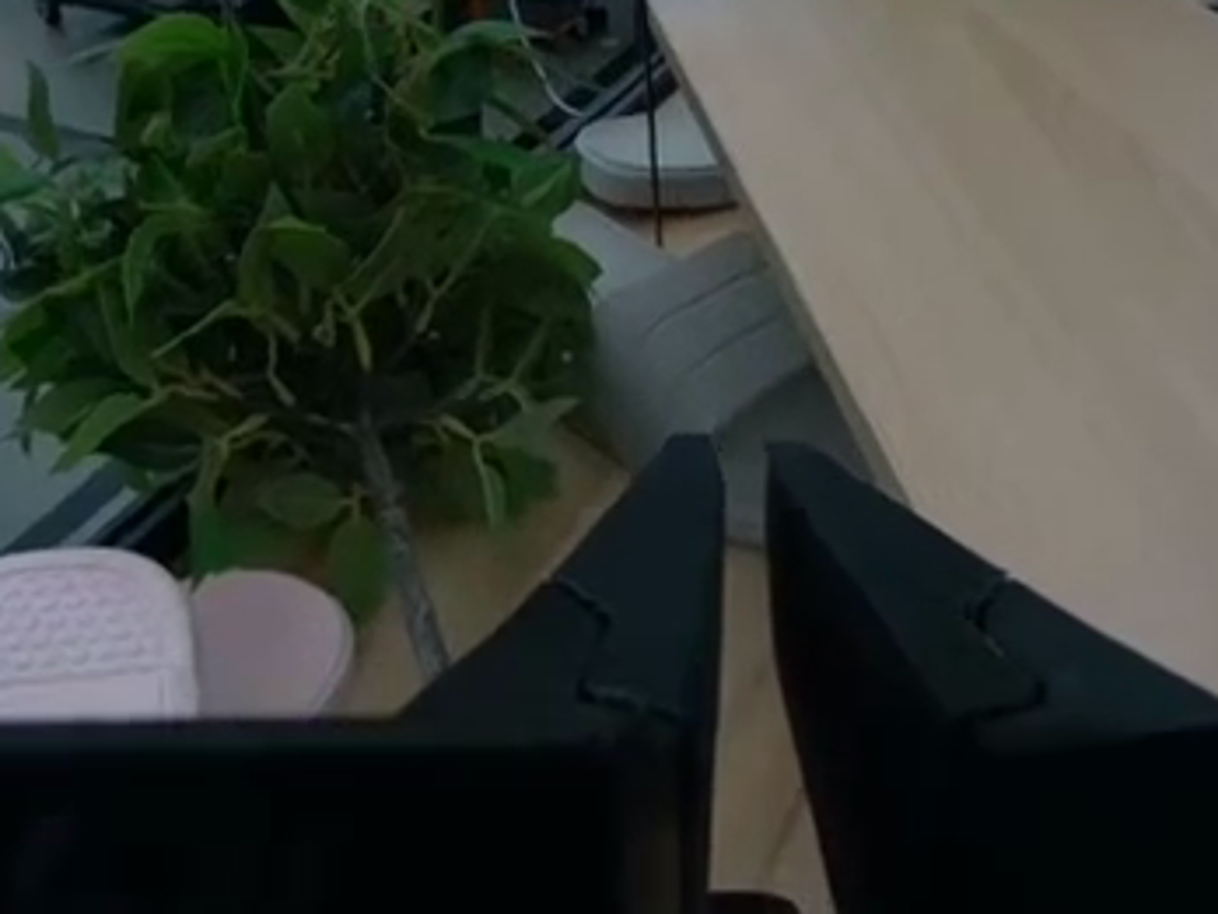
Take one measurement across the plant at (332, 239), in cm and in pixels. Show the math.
Physical size: about 18.0 cm
Endpoints: (148, 482), (498, 22)
Apparent size = sqrt((498 - 148)^2 + (482 - 22)^2) = 578 px
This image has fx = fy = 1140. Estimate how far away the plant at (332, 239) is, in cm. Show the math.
Distance from the camera = focal length * physical size / apparent size = 1140 * 18.0 / 578 = 35.5 cm
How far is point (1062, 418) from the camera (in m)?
0.25
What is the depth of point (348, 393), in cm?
35.2
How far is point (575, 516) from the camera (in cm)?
44.0
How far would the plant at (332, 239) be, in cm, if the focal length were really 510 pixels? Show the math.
Distance from the camera = focal length * physical size / apparent size = 510 * 18.0 / 578 = 15.9 cm
